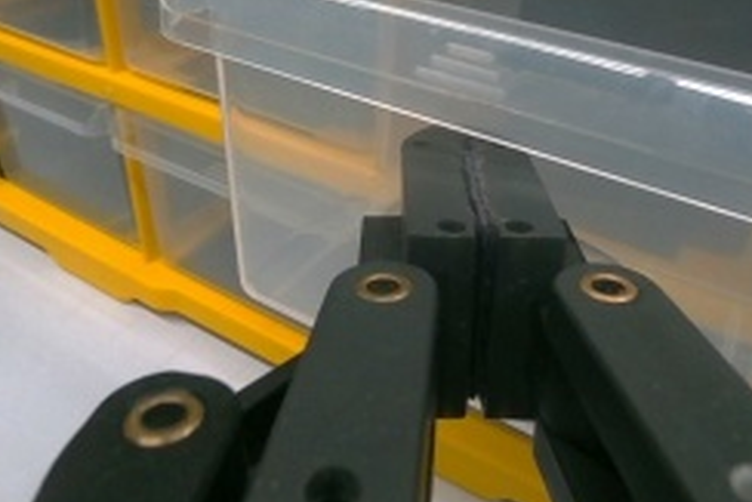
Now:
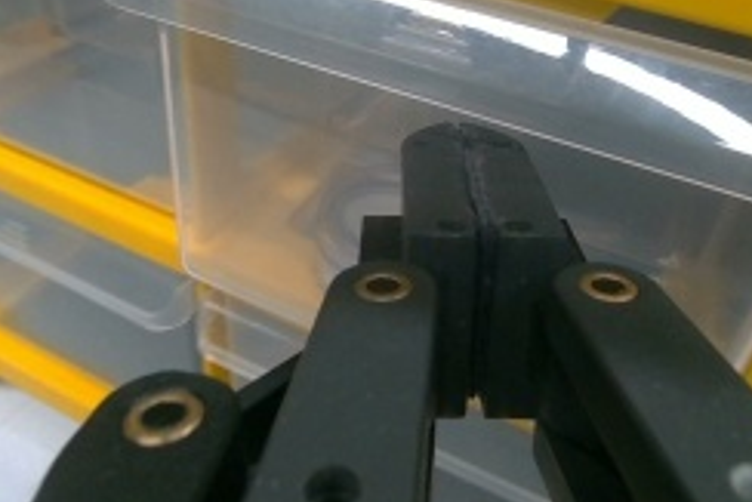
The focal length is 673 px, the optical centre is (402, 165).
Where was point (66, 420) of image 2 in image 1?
[231, 349]
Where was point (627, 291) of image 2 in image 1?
on the gripper
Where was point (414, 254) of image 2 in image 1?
on the gripper
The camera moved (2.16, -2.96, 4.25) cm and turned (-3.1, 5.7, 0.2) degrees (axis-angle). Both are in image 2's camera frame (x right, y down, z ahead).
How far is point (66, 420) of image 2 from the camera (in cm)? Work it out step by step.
Same point in image 1: (231, 349)
Lens distortion: small
Without the rotation = (231, 349) rotated by (3.1, -5.7, -0.2) degrees = (161, 316)
Disparity in y = 316 - 420 = -104 px
Pixels from centre = 316 - 165 = 151 px
Depth = (focal length * move down - pixels from centre * move ahead) / disparity = (673 * (-2.96) - 151 * 4.25) / (-104) = (-1992.08 - 641.75) / (-104) = -2633.83 / (-104) = 25.3 cm
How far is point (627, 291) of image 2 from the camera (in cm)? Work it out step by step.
Same point in image 1: it moves with the camera, so can't triangulate
Estimated depth ~ 7.5 cm
